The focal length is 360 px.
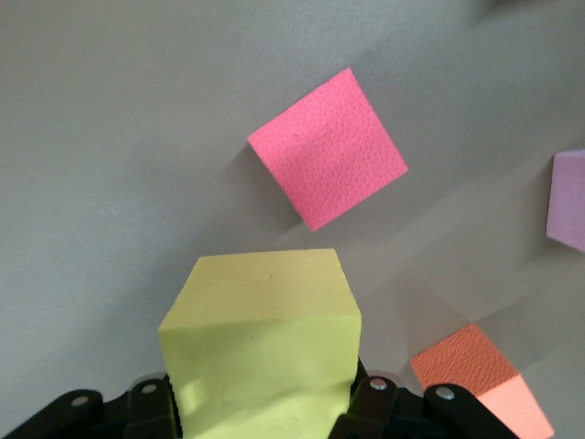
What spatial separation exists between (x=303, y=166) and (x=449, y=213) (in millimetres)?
133

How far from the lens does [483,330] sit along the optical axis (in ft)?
0.938

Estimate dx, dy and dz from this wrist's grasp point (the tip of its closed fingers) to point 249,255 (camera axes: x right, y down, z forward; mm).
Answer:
(-9, -45, -8)

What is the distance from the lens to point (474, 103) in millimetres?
233

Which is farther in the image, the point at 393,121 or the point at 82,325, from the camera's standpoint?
the point at 82,325

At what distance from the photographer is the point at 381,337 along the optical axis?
0.928 feet

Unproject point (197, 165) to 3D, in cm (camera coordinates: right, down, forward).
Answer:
(-6.5, -3.7, 23.6)

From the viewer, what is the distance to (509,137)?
241mm

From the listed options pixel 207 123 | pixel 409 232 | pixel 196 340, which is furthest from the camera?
pixel 409 232

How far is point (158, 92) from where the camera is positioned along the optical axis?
0.727 feet

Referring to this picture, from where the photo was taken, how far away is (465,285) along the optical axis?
0.895 ft

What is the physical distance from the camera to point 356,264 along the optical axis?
0.263 metres

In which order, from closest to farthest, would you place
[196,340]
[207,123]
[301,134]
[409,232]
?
[196,340], [301,134], [207,123], [409,232]

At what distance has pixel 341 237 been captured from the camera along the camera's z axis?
0.839ft

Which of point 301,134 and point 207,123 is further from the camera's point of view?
point 207,123

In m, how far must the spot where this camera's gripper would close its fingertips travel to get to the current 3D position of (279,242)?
0.101

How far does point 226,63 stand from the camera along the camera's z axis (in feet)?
0.717

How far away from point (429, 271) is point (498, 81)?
13.8 centimetres

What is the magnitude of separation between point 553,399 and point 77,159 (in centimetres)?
42.8

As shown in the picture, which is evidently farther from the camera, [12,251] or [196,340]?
[12,251]

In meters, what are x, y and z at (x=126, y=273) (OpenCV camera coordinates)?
(-0.122, 0.038, 0.256)

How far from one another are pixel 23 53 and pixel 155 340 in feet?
0.692

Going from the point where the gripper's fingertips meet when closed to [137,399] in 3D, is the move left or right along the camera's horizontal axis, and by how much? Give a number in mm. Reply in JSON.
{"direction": "left", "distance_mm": 37}

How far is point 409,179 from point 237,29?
148 millimetres

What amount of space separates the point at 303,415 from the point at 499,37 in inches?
9.62

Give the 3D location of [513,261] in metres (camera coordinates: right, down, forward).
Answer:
(0.167, 0.031, 0.268)

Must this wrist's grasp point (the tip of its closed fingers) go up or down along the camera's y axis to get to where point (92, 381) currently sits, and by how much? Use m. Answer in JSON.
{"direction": "down", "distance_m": 0.070}
